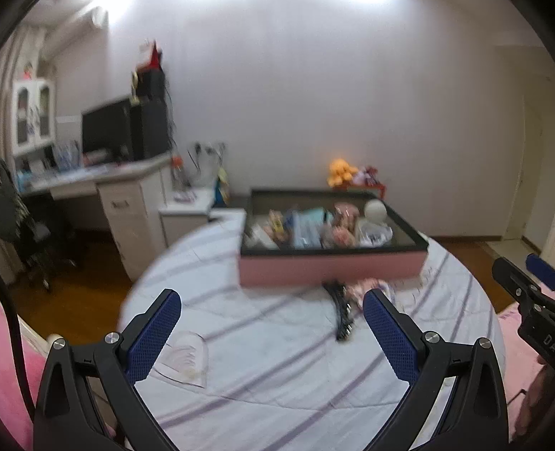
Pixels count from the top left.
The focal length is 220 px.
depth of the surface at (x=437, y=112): 121.5 cm
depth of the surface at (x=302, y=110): 125.4 cm
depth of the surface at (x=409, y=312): 22.2 cm
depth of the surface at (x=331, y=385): 15.1 cm
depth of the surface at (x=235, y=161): 139.1 cm
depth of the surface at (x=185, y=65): 107.0 cm
